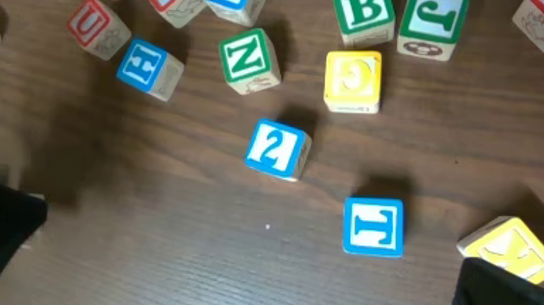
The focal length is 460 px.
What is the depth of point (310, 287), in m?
0.282
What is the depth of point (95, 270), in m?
0.336
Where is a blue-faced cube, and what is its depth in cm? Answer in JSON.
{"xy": [279, 141], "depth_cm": 27.0}
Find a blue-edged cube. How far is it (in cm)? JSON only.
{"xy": [373, 215], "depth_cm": 24.6}
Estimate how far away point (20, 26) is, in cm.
39.3
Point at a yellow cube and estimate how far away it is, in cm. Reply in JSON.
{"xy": [355, 67], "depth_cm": 25.9}
